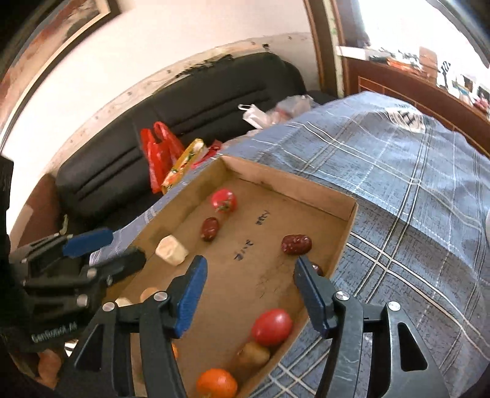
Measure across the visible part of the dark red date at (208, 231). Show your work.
Actual size ≈ 3.1 cm
Edge pixels: (205, 241), (214, 217)
Size in the image = √((214 − 205)² + (241 − 217)²) = 26 px
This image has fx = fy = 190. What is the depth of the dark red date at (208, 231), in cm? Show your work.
Distance from the camera = focal length × actual size / size in the image = 190 × 3.1 / 26 = 22.7 cm
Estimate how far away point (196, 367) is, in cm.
13.4
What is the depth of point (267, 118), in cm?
80.1
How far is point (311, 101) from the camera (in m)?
0.74
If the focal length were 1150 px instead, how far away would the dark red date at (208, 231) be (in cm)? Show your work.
Distance from the camera = focal length × actual size / size in the image = 1150 × 3.1 / 26 = 137.1 cm
